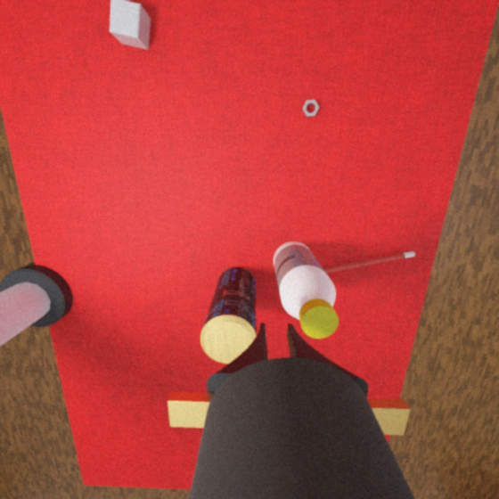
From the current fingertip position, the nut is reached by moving 2.0 inches to the right, 7.0 inches up and 6.9 inches forward.
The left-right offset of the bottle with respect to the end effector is 1.2 inches to the right.
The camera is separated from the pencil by 13.8 inches.
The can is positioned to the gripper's left.
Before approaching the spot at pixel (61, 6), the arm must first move 8.9 inches to the left and 10.8 inches up.
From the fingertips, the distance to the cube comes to 12.6 inches.
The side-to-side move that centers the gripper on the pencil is 5.5 inches to the right.
